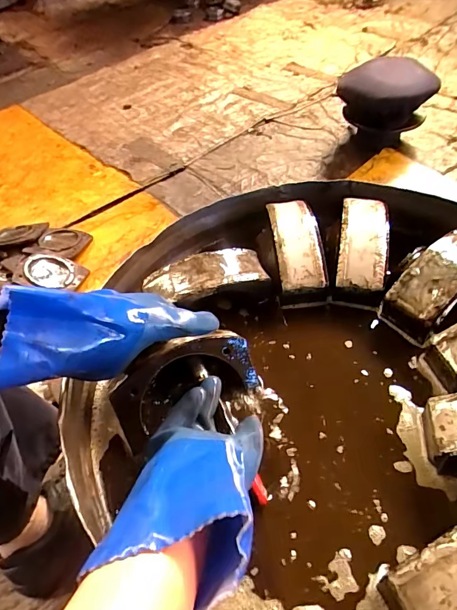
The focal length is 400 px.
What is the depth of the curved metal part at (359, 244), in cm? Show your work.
Edge pixels: (368, 199), (360, 290)
Real size ≈ 12.5 cm
Apparent size = √((368 - 360)² + (290 - 199)²) = 91 px
Distance = focal length · real size / apparent size = 400 · 12.5 / 91 = 54.9 cm
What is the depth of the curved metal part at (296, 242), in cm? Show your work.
Edge pixels: (289, 201), (306, 292)
Real size ≈ 13.0 cm
Apparent size = √((306 - 289)² + (292 - 201)²) = 93 px
Distance = focal length · real size / apparent size = 400 · 13.0 / 93 = 55.9 cm
